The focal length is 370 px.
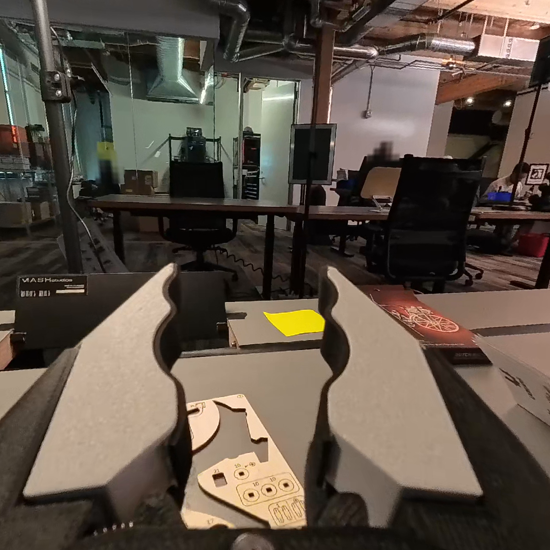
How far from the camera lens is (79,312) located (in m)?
0.44

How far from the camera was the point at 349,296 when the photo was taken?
0.377 feet

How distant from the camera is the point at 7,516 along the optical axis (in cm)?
5.3

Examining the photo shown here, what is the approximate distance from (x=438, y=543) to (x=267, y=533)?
2.6cm

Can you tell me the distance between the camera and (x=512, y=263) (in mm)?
4676

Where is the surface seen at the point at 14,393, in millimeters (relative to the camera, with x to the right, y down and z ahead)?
(-219, 101, 289)

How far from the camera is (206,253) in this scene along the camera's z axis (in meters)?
4.04

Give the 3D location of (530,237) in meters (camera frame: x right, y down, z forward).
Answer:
(3.410, -0.455, 5.223)

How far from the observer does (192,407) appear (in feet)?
0.93

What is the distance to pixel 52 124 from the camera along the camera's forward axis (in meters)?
0.53

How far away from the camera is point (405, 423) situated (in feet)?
0.24

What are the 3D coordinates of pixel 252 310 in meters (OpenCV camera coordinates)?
(-0.034, 0.055, 0.523)

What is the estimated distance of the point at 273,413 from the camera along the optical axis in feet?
0.93
